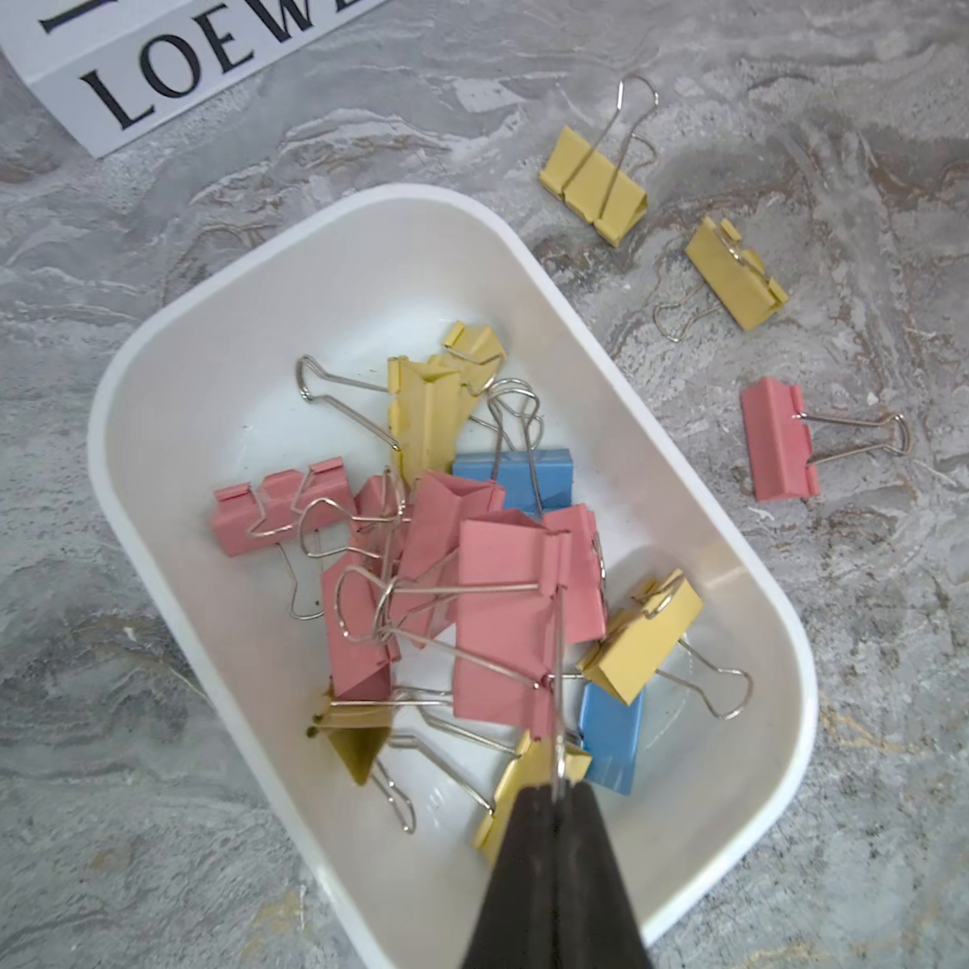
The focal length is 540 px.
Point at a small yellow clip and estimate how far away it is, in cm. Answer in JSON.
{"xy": [731, 267], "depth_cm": 25.2}
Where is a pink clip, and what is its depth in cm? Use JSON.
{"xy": [774, 401], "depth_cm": 24.3}
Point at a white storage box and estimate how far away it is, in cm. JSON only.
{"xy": [354, 291], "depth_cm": 22.0}
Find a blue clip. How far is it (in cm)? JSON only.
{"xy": [607, 721], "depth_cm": 21.4}
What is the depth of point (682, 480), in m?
0.180
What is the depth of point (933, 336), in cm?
27.0
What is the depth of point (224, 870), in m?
0.211
